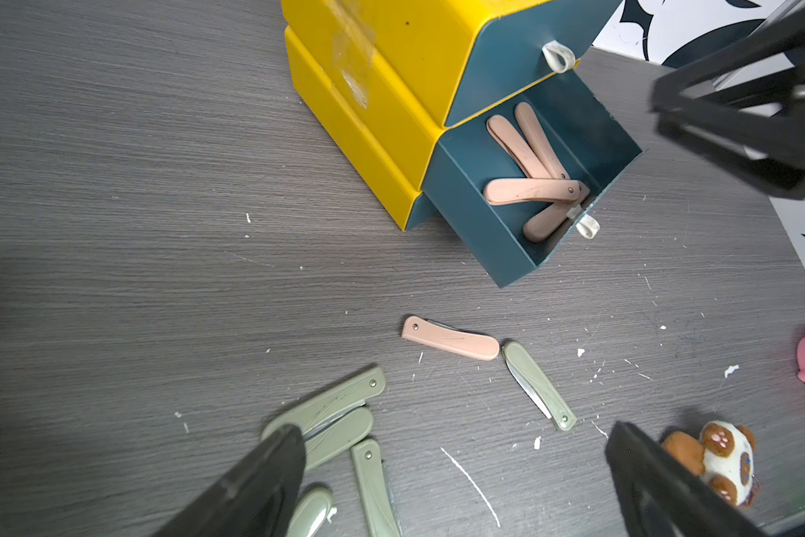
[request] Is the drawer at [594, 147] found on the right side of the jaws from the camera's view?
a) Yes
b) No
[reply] a) Yes
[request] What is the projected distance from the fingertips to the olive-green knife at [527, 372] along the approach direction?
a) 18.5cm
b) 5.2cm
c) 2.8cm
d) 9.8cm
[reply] a) 18.5cm
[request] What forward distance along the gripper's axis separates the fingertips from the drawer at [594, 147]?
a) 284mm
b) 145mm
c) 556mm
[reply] a) 284mm
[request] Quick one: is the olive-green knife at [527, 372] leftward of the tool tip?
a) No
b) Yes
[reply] a) No
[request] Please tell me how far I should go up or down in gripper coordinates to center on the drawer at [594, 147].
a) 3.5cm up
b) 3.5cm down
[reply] a) 3.5cm up
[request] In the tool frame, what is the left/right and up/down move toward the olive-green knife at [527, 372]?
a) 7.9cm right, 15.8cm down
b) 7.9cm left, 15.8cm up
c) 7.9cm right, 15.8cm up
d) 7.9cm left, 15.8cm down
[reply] a) 7.9cm right, 15.8cm down
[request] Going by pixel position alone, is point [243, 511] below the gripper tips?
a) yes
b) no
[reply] a) yes
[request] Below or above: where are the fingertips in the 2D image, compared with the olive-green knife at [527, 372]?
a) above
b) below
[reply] b) below
